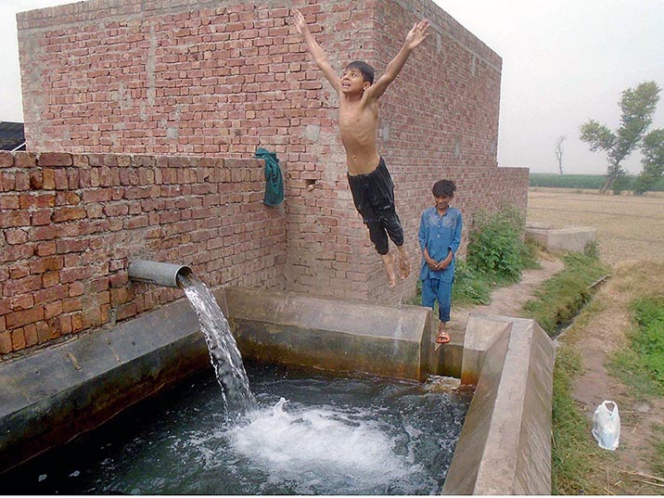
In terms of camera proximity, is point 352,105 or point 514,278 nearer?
point 352,105

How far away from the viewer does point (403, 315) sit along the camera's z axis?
3884 millimetres

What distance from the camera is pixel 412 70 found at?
21.5 feet

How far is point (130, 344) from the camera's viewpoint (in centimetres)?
368

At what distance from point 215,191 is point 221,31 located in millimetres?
2348

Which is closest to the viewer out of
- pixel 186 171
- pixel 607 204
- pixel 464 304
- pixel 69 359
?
pixel 69 359

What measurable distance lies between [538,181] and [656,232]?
55683mm

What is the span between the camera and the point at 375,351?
3909 mm

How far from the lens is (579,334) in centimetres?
609

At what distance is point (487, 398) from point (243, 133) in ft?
14.1

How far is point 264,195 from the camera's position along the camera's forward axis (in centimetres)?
549

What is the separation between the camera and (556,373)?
15.1 feet

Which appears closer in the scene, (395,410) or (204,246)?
(395,410)

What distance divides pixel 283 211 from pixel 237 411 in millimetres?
2770

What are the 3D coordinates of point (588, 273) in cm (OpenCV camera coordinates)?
(537, 51, 1071)

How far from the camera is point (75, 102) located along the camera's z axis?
705 centimetres

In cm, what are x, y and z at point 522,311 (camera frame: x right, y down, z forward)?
(275, 90, 737)

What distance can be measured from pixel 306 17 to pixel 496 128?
21.5 ft

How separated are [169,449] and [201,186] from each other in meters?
2.29

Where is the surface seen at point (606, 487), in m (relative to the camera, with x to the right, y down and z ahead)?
(1.57, 1.36, 2.93)

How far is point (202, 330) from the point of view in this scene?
4151mm

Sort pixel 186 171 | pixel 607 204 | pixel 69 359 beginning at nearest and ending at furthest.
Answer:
pixel 69 359
pixel 186 171
pixel 607 204

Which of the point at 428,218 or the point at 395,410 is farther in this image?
the point at 428,218
